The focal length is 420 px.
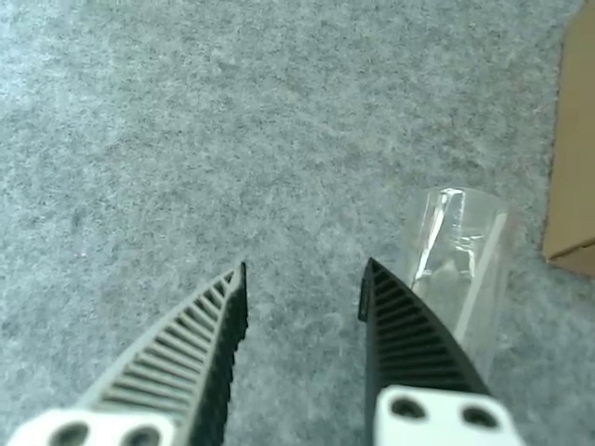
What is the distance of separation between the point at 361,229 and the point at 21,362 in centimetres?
14.9

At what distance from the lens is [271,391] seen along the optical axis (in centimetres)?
16.4

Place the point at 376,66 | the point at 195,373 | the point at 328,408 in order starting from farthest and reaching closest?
1. the point at 376,66
2. the point at 328,408
3. the point at 195,373

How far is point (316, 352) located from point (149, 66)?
6.41 inches

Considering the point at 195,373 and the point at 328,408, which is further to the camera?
the point at 328,408

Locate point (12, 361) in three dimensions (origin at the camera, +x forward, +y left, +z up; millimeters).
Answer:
(165, 112, -52)

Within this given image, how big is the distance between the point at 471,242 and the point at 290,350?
0.09 m

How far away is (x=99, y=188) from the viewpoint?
0.19m

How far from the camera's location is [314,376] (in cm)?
16.6

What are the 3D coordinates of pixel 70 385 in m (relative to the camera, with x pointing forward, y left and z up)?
(0.163, 0.088, -0.060)

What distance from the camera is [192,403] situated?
8.1 cm

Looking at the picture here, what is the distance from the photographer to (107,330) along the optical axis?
17.0cm

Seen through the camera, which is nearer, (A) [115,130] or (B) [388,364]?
(B) [388,364]

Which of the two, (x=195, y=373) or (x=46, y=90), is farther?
(x=46, y=90)

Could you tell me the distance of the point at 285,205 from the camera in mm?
190

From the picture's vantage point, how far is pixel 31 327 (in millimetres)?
169

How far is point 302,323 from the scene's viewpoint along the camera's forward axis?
173 millimetres

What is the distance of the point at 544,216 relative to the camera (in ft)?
0.63

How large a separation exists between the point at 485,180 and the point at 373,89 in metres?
0.07

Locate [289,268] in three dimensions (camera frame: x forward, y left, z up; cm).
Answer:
(18.0, 0.3, -1.6)

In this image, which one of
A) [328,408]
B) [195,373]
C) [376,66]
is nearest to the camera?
[195,373]

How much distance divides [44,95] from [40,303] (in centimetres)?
10.4

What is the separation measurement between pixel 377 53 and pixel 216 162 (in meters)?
0.10
